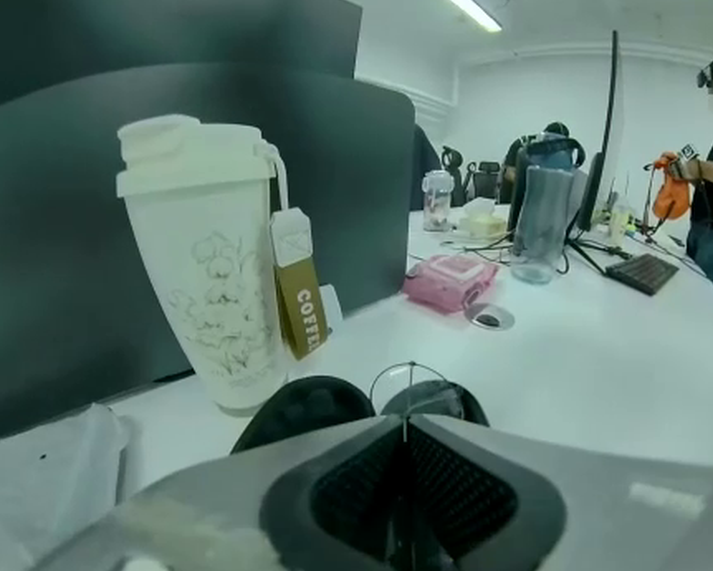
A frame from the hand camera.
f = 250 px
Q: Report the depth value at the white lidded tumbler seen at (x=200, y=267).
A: 12.0 cm
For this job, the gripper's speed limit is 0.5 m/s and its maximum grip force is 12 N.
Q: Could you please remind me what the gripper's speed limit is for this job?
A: The gripper's speed limit is 0.5 m/s.
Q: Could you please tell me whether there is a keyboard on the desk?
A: Yes, there is.
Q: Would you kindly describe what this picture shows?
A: A gripper is over a white desk with a floral white tumbler carrying a "COFFEE" tag, a pink packet, a bluish bottle, a monitor and a keyboard, with people in the background.
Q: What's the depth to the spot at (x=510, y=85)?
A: 237.8 cm
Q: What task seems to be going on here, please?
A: Possibly picking up an item from a desk
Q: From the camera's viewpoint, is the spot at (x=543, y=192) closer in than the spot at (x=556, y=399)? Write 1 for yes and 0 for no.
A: 0
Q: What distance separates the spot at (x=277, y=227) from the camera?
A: 13.7 cm
